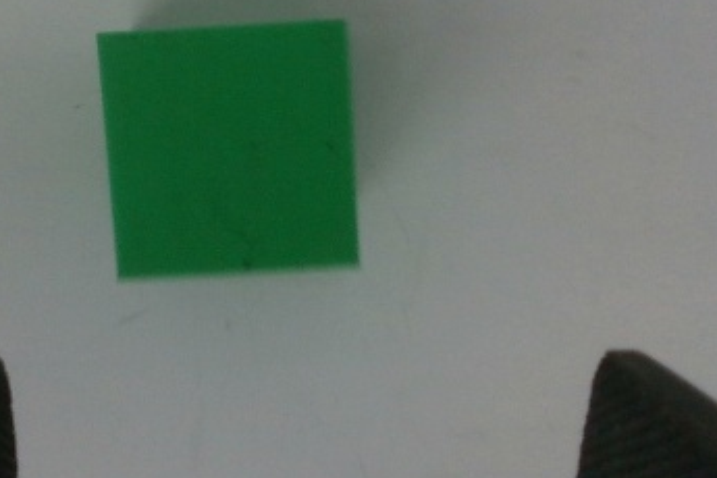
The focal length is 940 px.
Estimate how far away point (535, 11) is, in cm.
23.3
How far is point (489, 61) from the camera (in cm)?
23.4
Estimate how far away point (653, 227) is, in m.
0.241
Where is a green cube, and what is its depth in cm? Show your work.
Pixel: (227, 96)
Endpoints: (222, 28), (236, 271)
Apparent size = √((236 − 222)² + (271 − 28)²) = 243 px
Physical size ≈ 4.8 cm
Depth = focal length × physical size / apparent size = 940 × 4.8 / 243 = 18.6 cm
